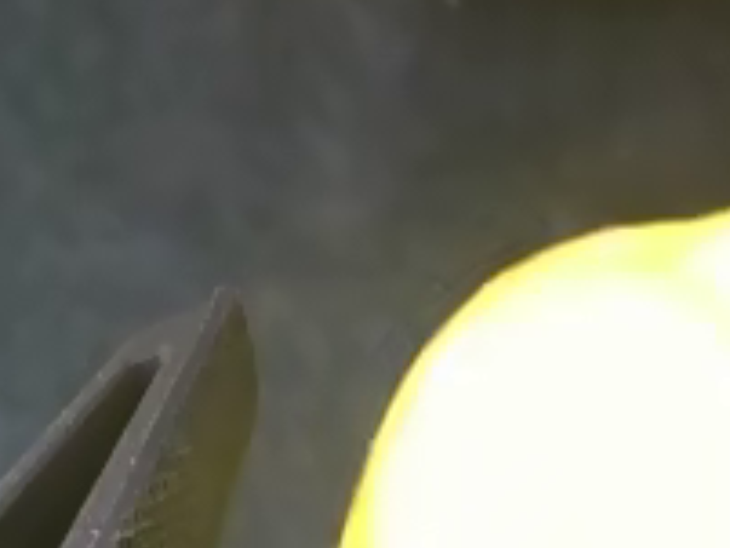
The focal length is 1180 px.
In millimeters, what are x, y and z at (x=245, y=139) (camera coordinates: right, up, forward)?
(-14, 17, 161)

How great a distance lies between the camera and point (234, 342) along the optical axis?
0.128 meters

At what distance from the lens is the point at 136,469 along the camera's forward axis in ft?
0.347

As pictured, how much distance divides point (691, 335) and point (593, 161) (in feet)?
0.153

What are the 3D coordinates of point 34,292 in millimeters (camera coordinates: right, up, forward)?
(-43, -3, 171)

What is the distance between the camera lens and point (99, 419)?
0.368 ft

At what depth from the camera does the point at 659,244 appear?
0.117 meters

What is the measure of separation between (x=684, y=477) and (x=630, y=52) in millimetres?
61

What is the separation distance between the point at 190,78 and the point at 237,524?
0.061 metres

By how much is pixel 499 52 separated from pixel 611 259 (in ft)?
0.144

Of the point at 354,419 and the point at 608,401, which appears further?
the point at 354,419

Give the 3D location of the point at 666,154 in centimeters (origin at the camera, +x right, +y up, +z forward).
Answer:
(3.8, 1.5, 14.8)

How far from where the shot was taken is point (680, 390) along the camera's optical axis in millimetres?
108

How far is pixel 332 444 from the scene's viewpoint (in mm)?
165

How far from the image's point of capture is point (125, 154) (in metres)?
0.165

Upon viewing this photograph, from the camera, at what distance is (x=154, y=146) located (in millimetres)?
163

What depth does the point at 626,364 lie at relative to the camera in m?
0.109

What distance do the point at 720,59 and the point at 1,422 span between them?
0.361 feet

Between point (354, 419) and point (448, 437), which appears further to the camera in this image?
point (354, 419)
